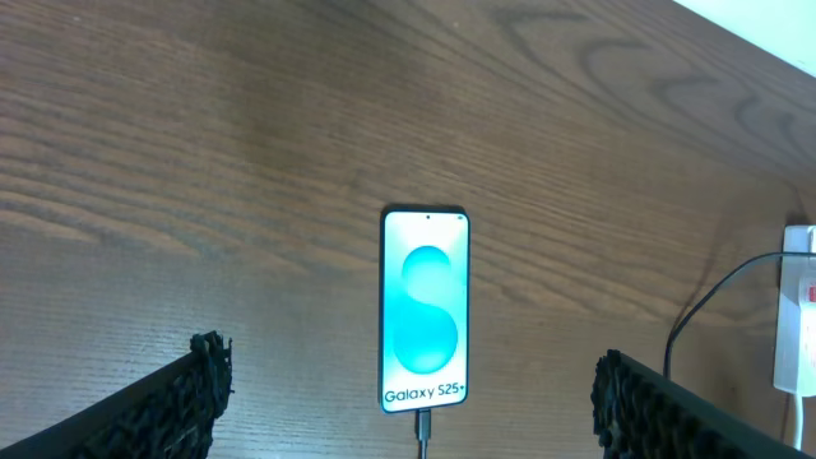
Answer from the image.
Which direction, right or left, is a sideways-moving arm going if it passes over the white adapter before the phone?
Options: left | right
left
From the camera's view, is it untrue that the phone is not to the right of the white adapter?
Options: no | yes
no
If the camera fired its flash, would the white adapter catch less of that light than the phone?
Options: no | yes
yes
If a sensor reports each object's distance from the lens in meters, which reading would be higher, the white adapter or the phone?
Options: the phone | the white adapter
the white adapter
